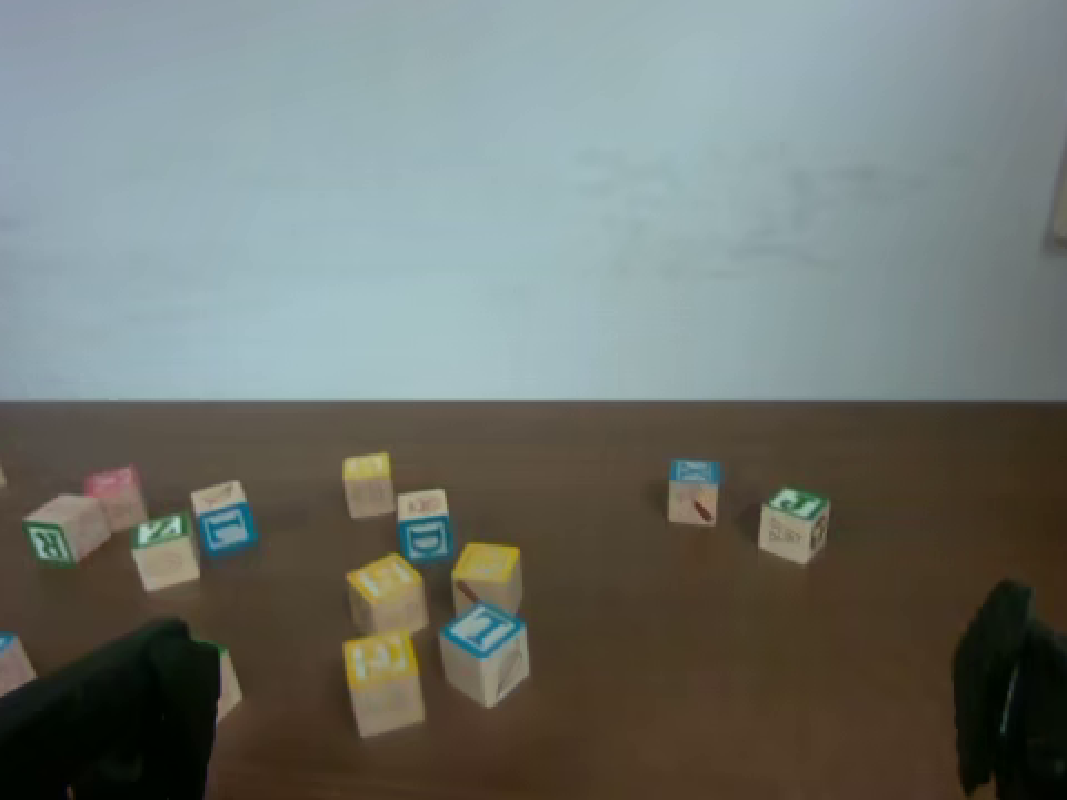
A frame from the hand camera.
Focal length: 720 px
What does the blue-faced cube seen at (483, 636) measure across, in cm?
Somewhere near 4.6 centimetres.

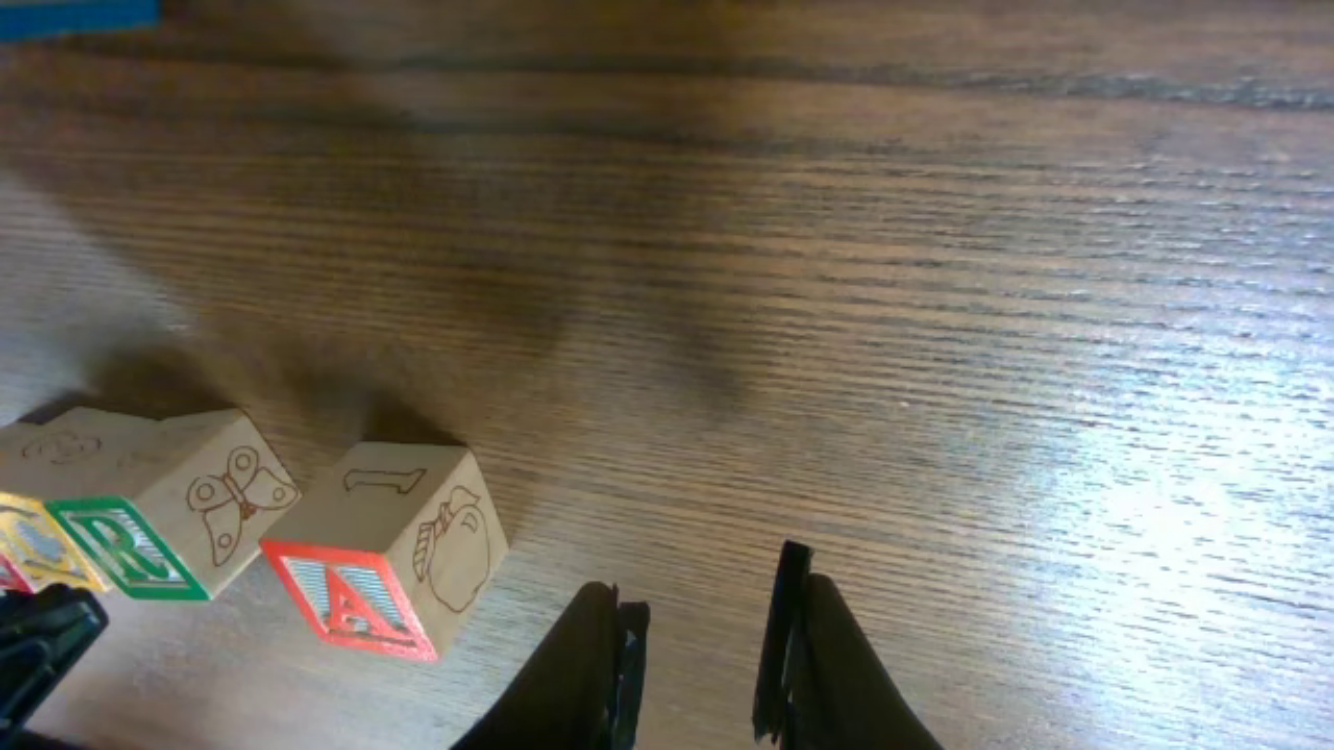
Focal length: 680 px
What does the block seen at (386, 551) measure across, in cm?
Somewhere near 4.6 centimetres.

